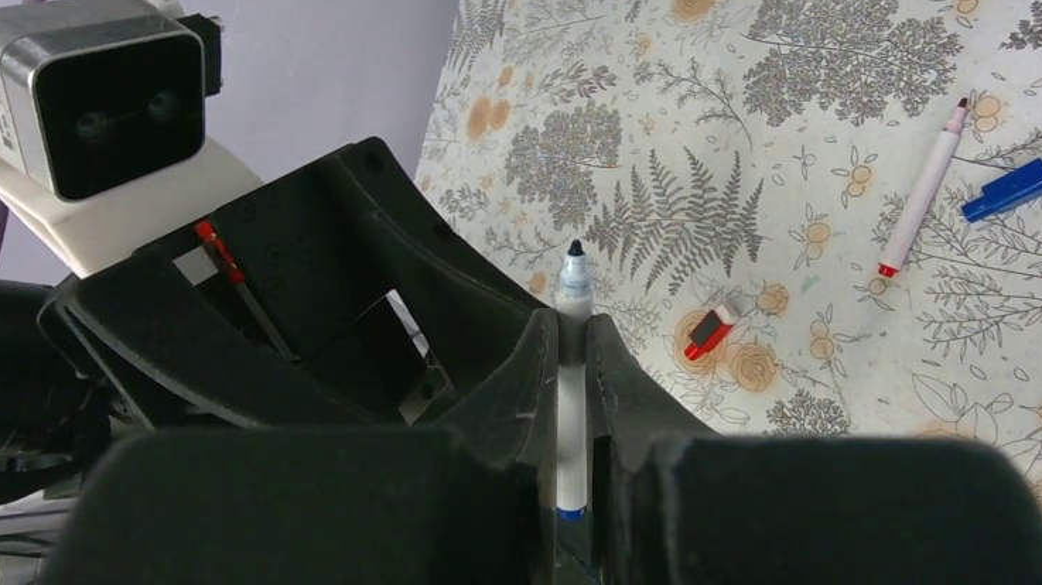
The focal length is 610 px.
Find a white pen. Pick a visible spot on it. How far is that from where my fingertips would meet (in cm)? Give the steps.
Where the fingertips would meet: pixel (575, 328), depth ≈ 14.9 cm
White pen: pixel (928, 182), depth ≈ 28.0 cm
Ahead = object depth - fingertip depth = 28.0 - 14.9 = 13.1 cm
Right of the fingertips ≈ 16.2 cm
Down from the fingertips ≈ -5.0 cm
Total distance = √(ahead² + right² + down²) = √(13.1² + 16.2² + (-5.0)²) = 21.4 cm
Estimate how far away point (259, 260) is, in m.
0.17
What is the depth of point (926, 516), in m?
0.03
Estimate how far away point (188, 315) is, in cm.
14.3
